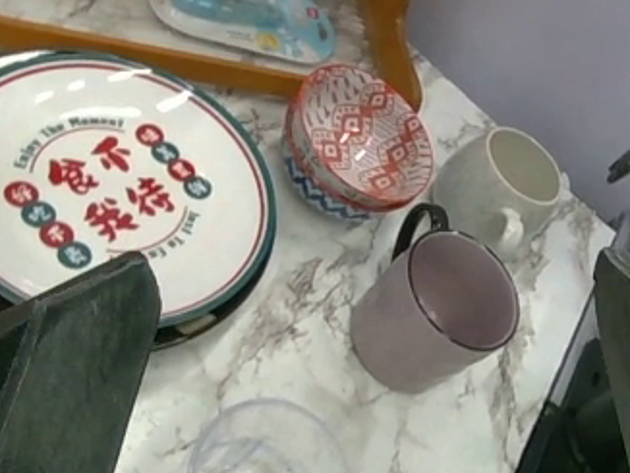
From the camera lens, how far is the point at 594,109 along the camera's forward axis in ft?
2.424

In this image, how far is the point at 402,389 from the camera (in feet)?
1.738

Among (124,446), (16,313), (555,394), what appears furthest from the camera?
(555,394)

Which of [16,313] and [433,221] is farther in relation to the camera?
[433,221]

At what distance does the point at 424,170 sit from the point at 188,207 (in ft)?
0.589

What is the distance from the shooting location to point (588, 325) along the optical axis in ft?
2.176

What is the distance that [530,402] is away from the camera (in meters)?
0.584

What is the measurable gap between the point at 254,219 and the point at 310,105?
107 millimetres

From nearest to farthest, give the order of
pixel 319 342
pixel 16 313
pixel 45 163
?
pixel 16 313, pixel 45 163, pixel 319 342

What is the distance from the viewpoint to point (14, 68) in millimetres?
490

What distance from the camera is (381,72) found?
2.321 ft

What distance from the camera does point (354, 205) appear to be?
0.535m

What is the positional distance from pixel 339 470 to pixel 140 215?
7.90 inches

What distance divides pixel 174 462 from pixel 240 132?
0.218 metres

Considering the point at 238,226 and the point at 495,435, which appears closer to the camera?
the point at 238,226

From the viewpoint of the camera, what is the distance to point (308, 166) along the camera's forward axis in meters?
0.528

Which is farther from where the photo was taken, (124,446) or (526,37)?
(526,37)

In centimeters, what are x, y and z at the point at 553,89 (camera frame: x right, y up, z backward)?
(24.7, 15.2, -75.4)

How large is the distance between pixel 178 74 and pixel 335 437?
0.940 feet

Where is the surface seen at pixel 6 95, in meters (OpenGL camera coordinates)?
(-0.187, 0.087, -0.482)

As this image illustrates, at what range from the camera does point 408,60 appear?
680mm

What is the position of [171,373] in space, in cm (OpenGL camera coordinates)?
(-8.4, -8.1, -47.3)

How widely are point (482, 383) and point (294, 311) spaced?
6.20 inches
